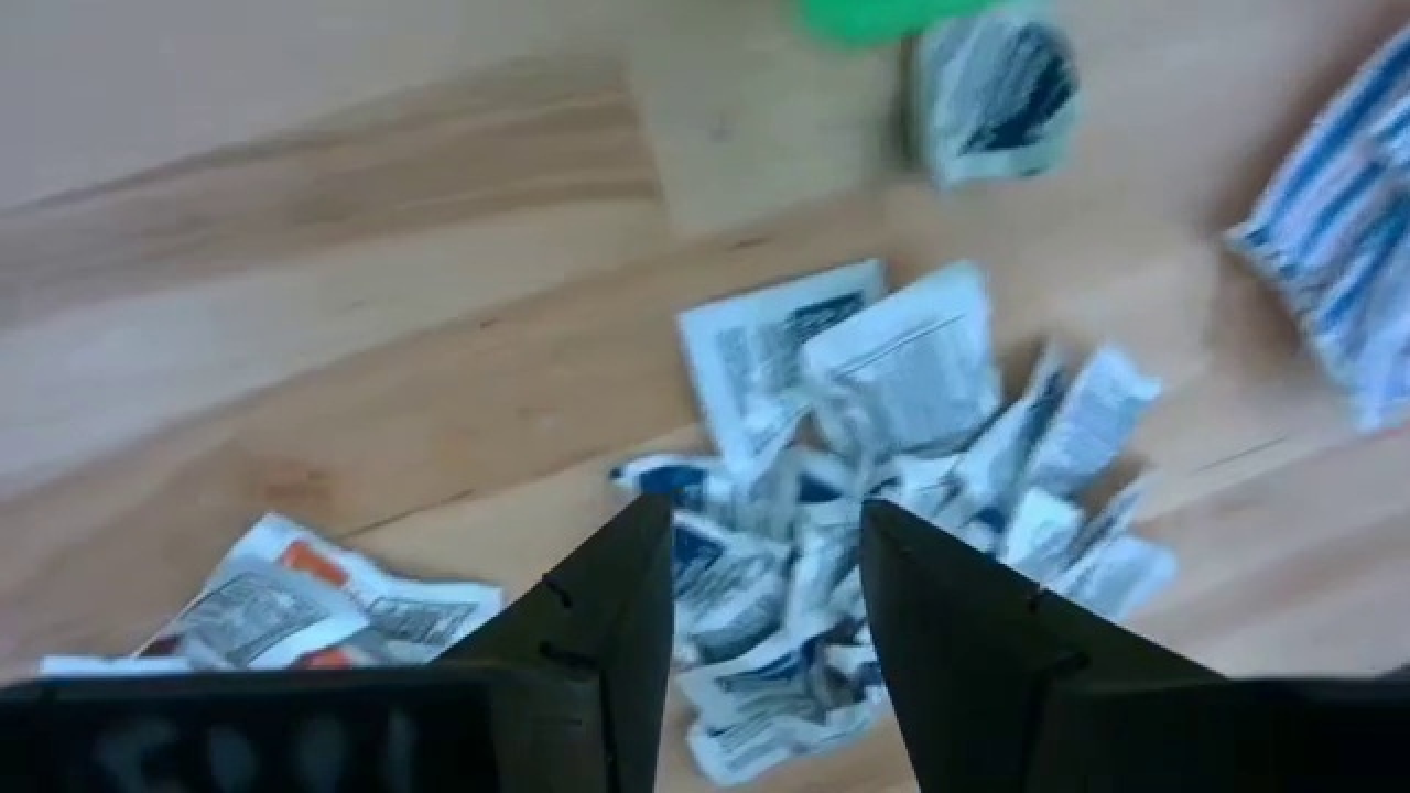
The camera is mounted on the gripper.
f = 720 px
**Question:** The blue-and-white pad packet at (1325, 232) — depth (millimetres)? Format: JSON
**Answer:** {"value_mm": 188}

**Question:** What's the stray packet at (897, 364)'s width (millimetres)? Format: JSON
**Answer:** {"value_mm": 45}

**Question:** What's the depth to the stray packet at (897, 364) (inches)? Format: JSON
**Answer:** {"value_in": 6.6}

